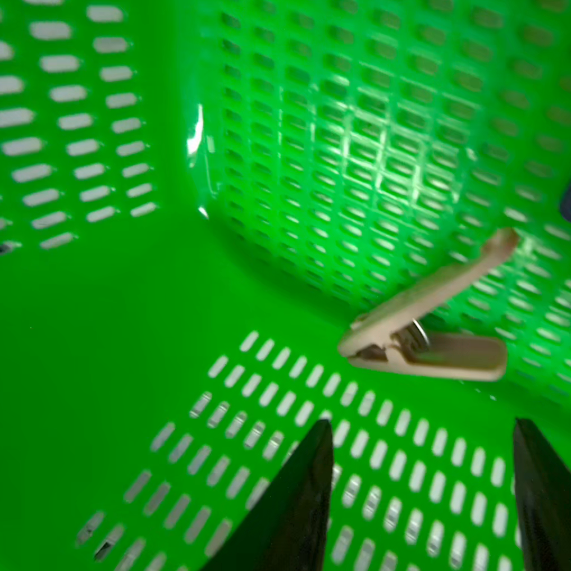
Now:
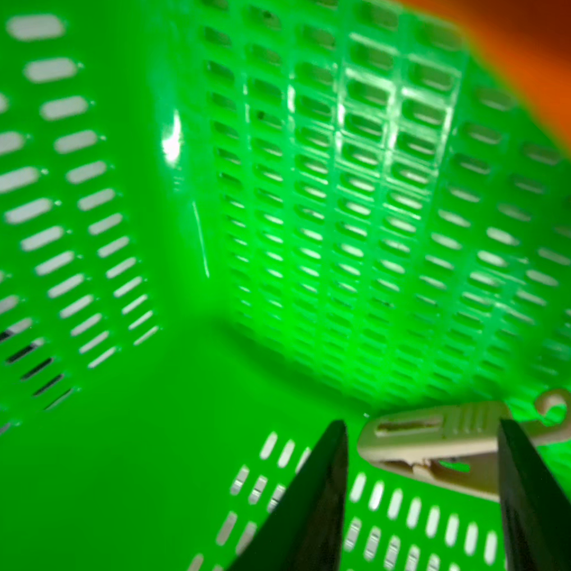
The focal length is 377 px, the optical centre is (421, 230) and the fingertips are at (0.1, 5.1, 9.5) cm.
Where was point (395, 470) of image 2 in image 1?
[371, 363]
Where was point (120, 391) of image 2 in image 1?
[114, 259]
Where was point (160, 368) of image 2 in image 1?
[153, 249]
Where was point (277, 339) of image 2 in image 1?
[265, 232]
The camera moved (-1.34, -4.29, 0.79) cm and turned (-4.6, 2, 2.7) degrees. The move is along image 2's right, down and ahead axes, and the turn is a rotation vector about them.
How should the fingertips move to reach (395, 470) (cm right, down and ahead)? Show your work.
In image 1: (371, 363)
Lens distortion: small
With the camera's turn undone = (371, 363) rotated by (4.6, -2, -2.7) degrees = (364, 333)
Parallax in y = 333 - 470 = -137 px
Pixels from centre = 333 - 230 = 103 px
Depth = (focal length × move down - pixels from centre × move ahead) / parallax = (377 × (-4.29) - 103 × 0.79) / (-137) = (-1617.33 - 81.37) / (-137) = -1698.7 / (-137) = 12.4 cm
Right of the camera ≈ -0.9 cm
Down from the camera ≈ 7.4 cm
Offset = (right, down, depth) - fingertips = (-0.9, 7.4, 12.4) - (0.1, 5.1, 9.5) = (-1.0, 2.3, 2.9) cm
Would the fingertips close on that exact spot? no
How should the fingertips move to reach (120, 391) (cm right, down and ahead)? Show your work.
In image 1: (114, 259)
Lens distortion: small
With the camera's turn undone = (114, 259) rotated by (4.6, -2, -2.7) degrees = (94, 244)
Parallax in y = 244 - 391 = -147 px
Pixels from centre = 244 - 230 = 14 px
Depth = (focal length × move down - pixels from centre × move ahead) / parallax = (377 × (-4.29) - 14 × 0.79) / (-147) = (-1617.33 - 11.06) / (-147) = -1628.39 / (-147) = 11.1 cm
Right of the camera ≈ -8.9 cm
Down from the camera ≈ 4.4 cm
Offset = (right, down, depth) - fingertips = (-8.9, 4.4, 11.1) - (0.1, 5.1, 9.5) = (-9.0, -0.7, 1.6) cm
Would the fingertips close on that exact spot? no
